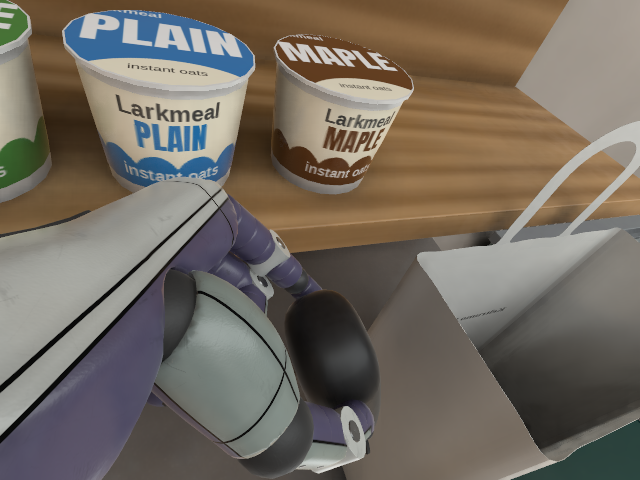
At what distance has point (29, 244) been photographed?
0.201 feet

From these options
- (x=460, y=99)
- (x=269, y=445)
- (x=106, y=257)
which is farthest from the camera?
(x=460, y=99)

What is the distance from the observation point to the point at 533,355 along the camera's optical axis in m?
0.482

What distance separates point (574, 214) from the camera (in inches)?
13.73

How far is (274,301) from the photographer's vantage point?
1.861 feet

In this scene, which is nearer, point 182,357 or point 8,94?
point 182,357

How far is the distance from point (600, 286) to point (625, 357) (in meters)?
0.075

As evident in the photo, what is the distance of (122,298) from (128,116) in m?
0.140

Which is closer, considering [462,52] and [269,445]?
[269,445]

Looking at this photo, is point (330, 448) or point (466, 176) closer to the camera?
point (330, 448)

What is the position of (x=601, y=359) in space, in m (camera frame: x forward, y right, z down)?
(0.406, 0.312, 0.132)

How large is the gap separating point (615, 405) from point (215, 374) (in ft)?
1.617

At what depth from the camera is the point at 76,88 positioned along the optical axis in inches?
10.71

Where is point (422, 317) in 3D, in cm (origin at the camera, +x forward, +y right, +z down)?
(27.2, 7.6, 5.7)

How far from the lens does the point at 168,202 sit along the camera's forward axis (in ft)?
0.315

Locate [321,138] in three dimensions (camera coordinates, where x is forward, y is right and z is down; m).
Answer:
(0.222, 0.001, -0.061)

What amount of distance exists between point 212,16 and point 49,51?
0.140 m

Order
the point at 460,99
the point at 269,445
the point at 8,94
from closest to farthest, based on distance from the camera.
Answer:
the point at 269,445
the point at 8,94
the point at 460,99

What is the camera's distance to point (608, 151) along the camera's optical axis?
2.730 ft

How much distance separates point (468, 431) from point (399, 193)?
0.555 ft

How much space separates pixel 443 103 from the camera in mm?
428

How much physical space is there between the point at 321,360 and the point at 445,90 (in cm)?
42.3

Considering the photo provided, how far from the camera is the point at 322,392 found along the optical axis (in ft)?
0.480
